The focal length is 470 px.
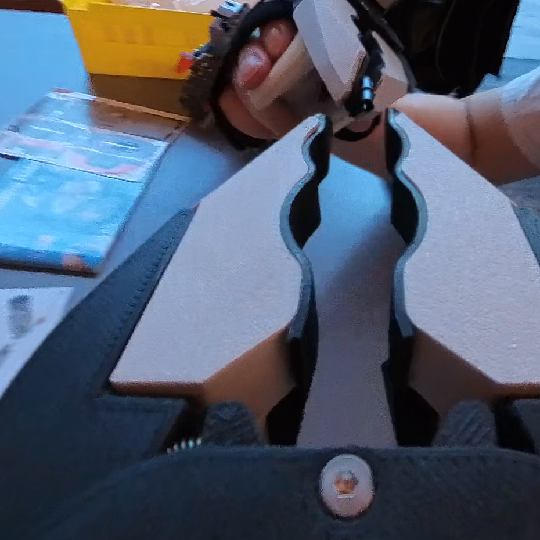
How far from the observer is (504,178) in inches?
17.56

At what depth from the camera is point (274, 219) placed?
9.4cm

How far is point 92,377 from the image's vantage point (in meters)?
0.076

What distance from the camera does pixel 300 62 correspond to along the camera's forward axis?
0.181 metres

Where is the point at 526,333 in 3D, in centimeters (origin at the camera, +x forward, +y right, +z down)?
(6.8, 3.9, 0.9)

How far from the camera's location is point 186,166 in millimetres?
526

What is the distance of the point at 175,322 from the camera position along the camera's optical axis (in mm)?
81

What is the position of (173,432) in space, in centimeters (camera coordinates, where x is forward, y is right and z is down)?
(6.9, -1.1, 1.9)

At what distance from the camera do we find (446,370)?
0.069 metres

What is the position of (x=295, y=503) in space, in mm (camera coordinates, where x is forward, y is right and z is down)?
(56, 4, 23)

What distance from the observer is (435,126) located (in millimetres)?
433

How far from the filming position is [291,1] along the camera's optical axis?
197 millimetres
